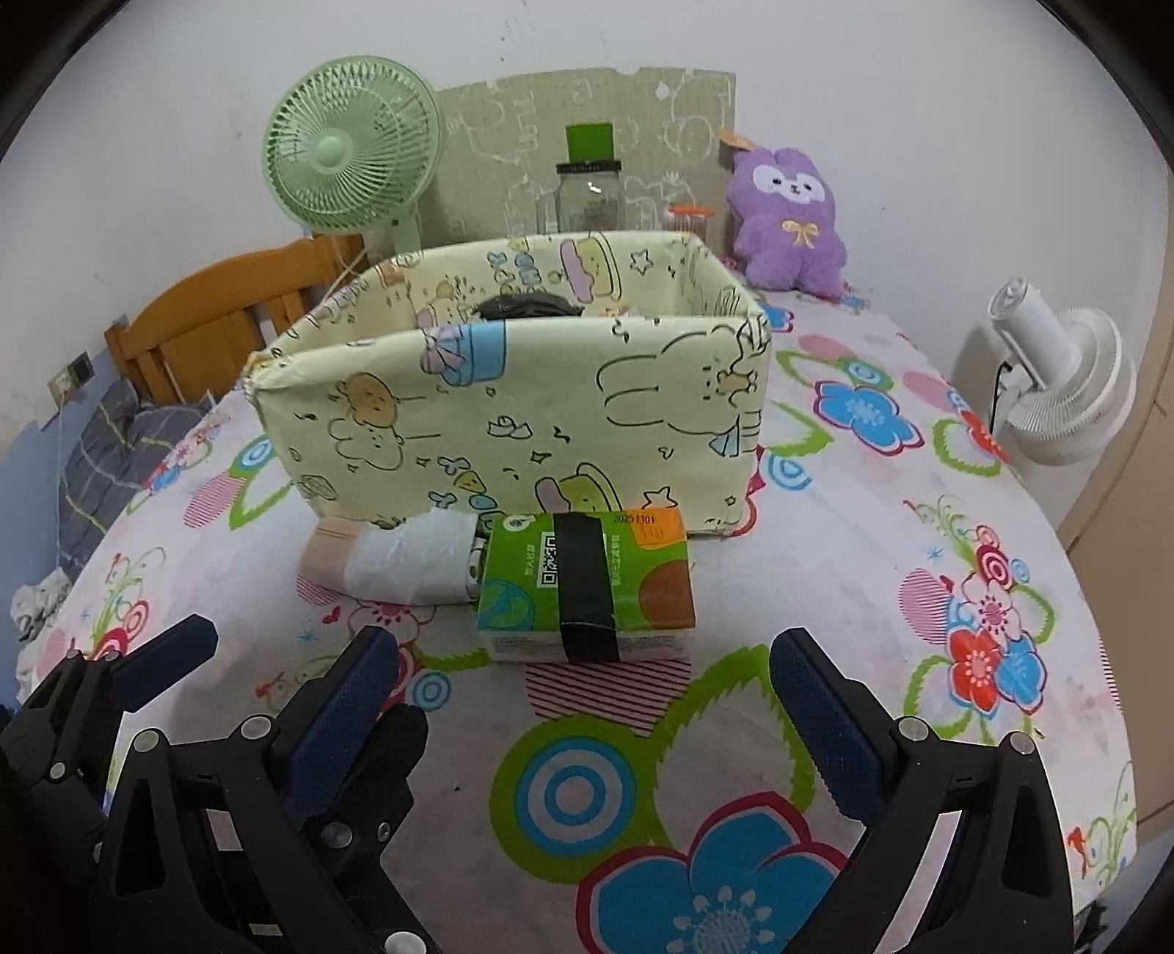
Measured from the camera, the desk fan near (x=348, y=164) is 305 millimetres away.
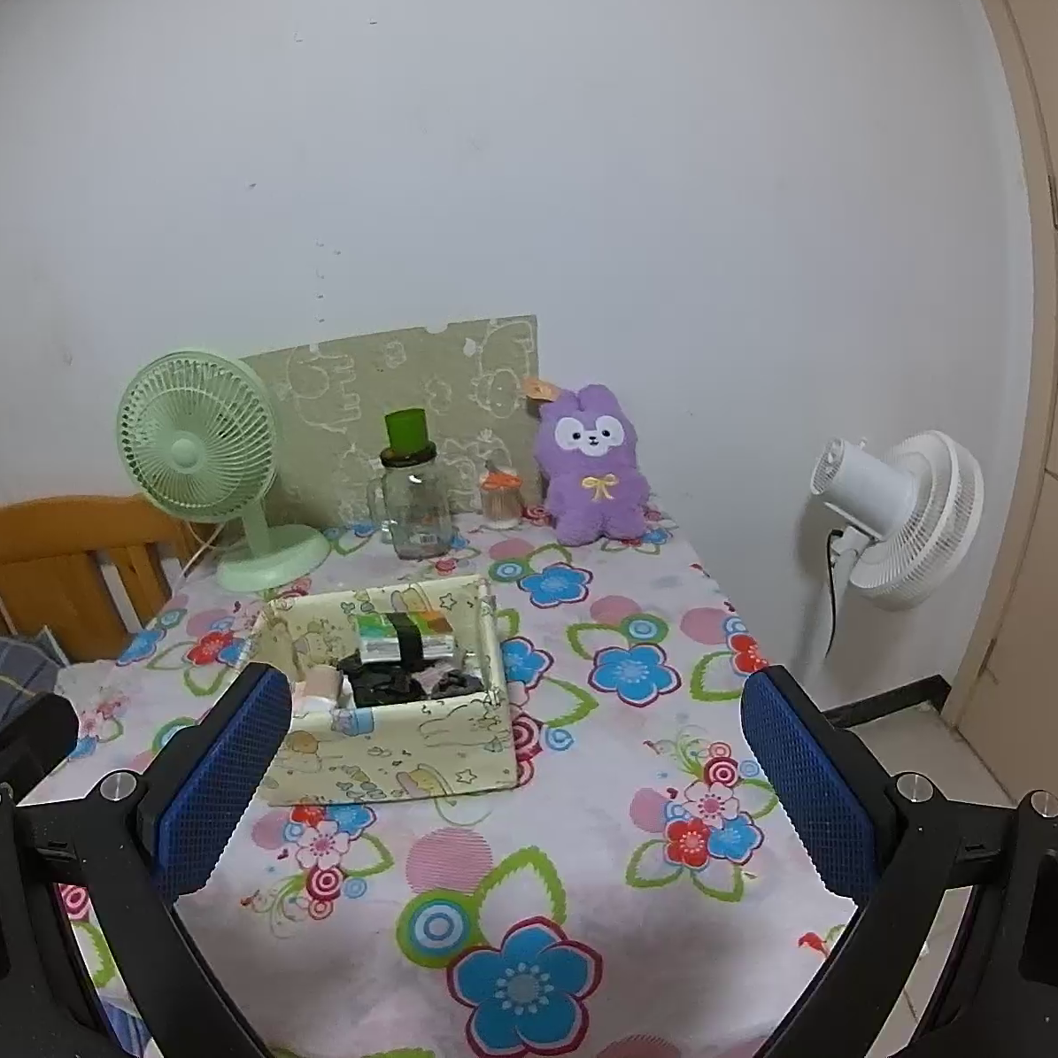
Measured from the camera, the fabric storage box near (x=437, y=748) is 324 millimetres away.
